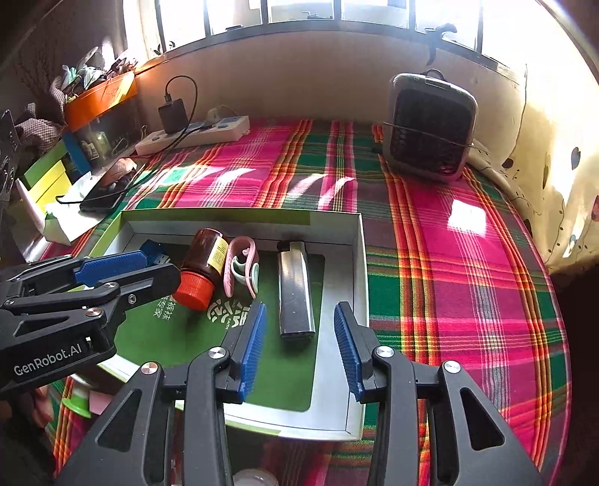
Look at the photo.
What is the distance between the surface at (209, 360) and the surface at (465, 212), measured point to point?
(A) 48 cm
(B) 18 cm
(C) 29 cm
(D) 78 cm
C
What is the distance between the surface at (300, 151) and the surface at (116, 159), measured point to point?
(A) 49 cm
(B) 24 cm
A
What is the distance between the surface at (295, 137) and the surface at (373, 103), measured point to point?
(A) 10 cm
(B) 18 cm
B
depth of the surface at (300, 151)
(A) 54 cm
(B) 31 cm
B
